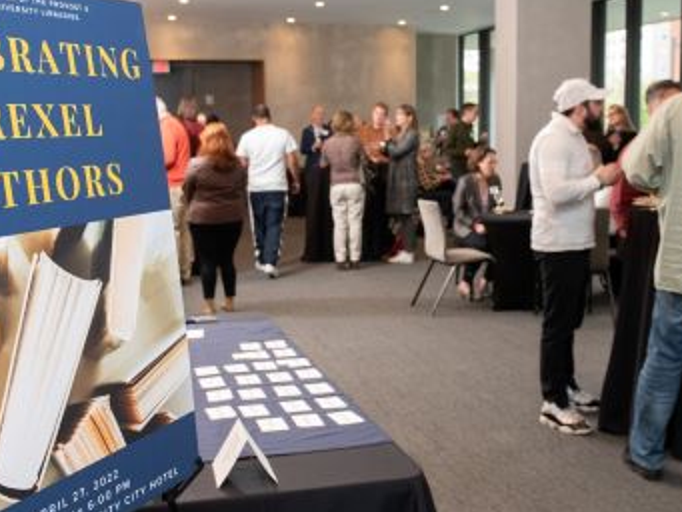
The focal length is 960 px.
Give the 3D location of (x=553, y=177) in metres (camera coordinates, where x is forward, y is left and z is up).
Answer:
(3.93, -0.87, 0.32)

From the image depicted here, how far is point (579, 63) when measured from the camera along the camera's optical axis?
9660mm

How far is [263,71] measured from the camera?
671 inches

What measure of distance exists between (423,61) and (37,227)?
61.6ft

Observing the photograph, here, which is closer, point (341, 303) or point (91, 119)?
point (91, 119)

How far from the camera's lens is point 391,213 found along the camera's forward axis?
9.63 m

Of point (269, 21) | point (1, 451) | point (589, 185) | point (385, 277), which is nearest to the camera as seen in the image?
point (1, 451)

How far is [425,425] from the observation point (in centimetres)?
434

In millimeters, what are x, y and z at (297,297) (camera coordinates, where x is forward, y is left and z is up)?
(7759, 351, -330)

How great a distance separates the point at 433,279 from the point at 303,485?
6.88 metres

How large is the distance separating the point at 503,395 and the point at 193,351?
8.48 ft

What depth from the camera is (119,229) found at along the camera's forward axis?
1.42 m

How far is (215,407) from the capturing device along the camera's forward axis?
211 cm

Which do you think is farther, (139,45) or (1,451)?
(139,45)

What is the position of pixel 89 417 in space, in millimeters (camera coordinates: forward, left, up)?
(1356, 351, -225)

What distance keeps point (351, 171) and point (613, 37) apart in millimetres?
6806

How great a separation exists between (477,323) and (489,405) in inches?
78.0

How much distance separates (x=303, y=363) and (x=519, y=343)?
3.71 m

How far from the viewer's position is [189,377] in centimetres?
156

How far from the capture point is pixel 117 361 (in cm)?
140

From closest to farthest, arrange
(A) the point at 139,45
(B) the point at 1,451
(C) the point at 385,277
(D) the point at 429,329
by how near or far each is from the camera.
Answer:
(B) the point at 1,451, (A) the point at 139,45, (D) the point at 429,329, (C) the point at 385,277

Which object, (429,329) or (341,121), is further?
(341,121)

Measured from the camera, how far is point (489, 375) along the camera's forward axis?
5.18m
